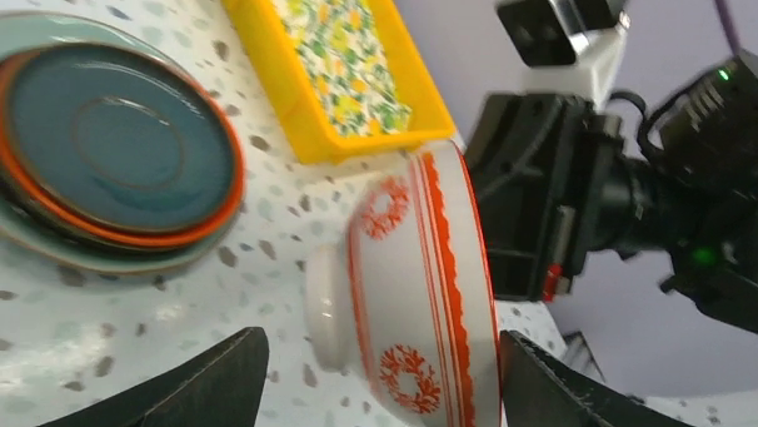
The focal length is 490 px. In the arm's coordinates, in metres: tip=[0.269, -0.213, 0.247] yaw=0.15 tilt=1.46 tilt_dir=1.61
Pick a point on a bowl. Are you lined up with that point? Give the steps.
Bowl: pixel (413, 306)
Spot straight below the gripper: (381, 340)
Error right in the image ≈ -0.004 m
Error up in the image ≈ 0.004 m
Image right, in the arm's axes = (cos(yaw), sin(yaw)) = (cos(0.15), sin(0.15)) = (0.989, 0.149)
Image up, in the arm's axes = (-sin(yaw), cos(yaw)) = (-0.149, 0.989)
Move = error right × image right + error up × image up = -0.004 × (0.989, 0.149) + 0.004 × (-0.149, 0.989) = (-0.005, 0.003) m
Goal = tip + move = (0.269, -0.213) + (-0.005, 0.003) = (0.264, -0.210) m
Distance to move = √((-0.005)² + 0.003²) = 0.006 m
Lined up (within 0.02 m)? 0.006 < 0.02, so yes
